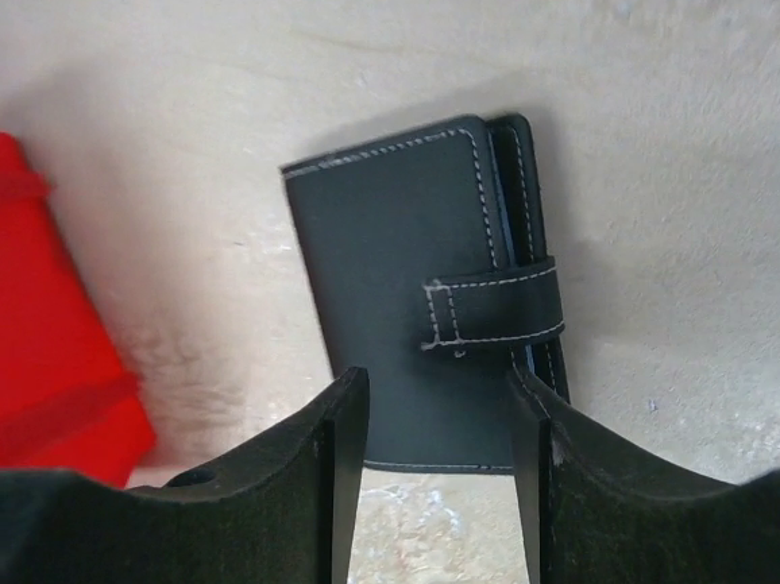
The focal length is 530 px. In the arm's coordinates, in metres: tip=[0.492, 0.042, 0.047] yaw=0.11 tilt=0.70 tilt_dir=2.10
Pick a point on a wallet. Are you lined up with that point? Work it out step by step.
Wallet: pixel (433, 274)
Spot straight below the gripper: (449, 364)
Gap right in the picture ≈ -0.004 m
Gap up in the picture ≈ 0.027 m
Picture right, in the arm's axes = (cos(yaw), sin(yaw)) = (cos(0.11), sin(0.11)) = (0.994, 0.110)
Picture up, in the arm's axes = (-sin(yaw), cos(yaw)) = (-0.110, 0.994)
Move = gap right × picture right + gap up × picture up = -0.004 × (0.994, 0.110) + 0.027 × (-0.110, 0.994) = (-0.007, 0.026) m
Goal = tip + move = (0.492, 0.042) + (-0.007, 0.026) = (0.485, 0.068) m
Length of the move = √((-0.007)² + 0.026²) = 0.027 m
Lined up (within 0.02 m)? 0.027 ≥ 0.02, so no
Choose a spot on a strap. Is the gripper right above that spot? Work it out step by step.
Strap: pixel (508, 308)
Spot straight below the gripper: (449, 364)
Gap right in the picture ≈ 0.018 m
Gap up in the picture ≈ 0.019 m
Picture right, in the arm's axes = (cos(yaw), sin(yaw)) = (cos(0.11), sin(0.11)) = (0.994, 0.110)
Picture up, in the arm's axes = (-sin(yaw), cos(yaw)) = (-0.110, 0.994)
Move = gap right × picture right + gap up × picture up = 0.018 × (0.994, 0.110) + 0.019 × (-0.110, 0.994) = (0.016, 0.021) m
Goal = tip + move = (0.492, 0.042) + (0.016, 0.021) = (0.508, 0.063) m
Length of the move = √(0.016² + 0.021²) = 0.026 m
Lined up (within 0.02 m)? 0.026 ≥ 0.02, so no
